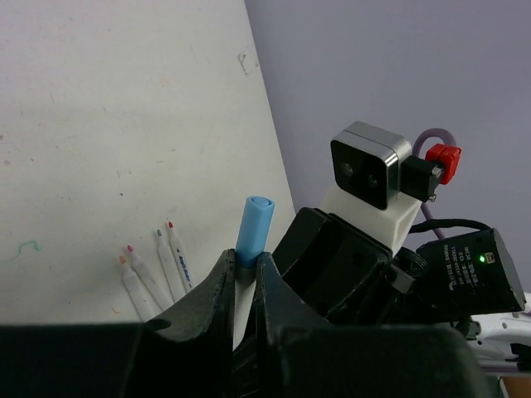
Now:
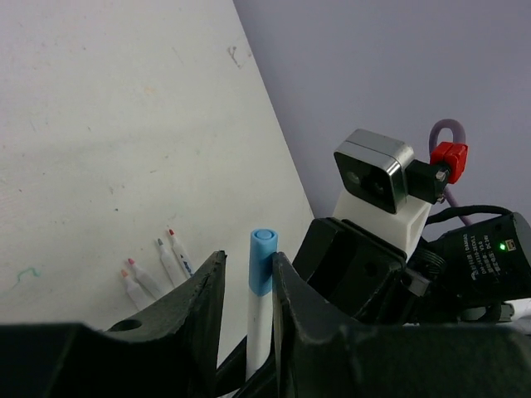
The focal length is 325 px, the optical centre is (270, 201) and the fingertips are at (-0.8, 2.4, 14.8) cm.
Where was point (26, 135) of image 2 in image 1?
[44, 105]
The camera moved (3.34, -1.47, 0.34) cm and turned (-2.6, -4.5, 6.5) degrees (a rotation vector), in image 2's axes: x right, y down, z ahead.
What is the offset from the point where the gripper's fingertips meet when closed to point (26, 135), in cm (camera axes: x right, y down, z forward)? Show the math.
Same point in image 1: (44, 105)
Lens distortion: small
With the camera's turn undone = (44, 105) rotated by (2.6, 4.5, -6.5) degrees = (68, 118)
Shift in x = 68 - 26 = 42 px
Pixels from centre = 68 - 270 = -202 px
Depth = (focal length · move right - pixels from centre · move ahead) / shift = (325 · 3.34 - (-202) · 0.34) / 42 = (1085.5 - (-68.68)) / 42 = 1154.18 / 42 = 27.5 cm
Right of the camera ≈ -21.0 cm
Down from the camera ≈ -5.7 cm
From the fingertips = (right, down, depth) - fingertips = (-21.0, -5.7, 27.5) - (-0.8, 2.4, 14.8) = (-20.2, -8.1, 12.7) cm
Between the fingers? no
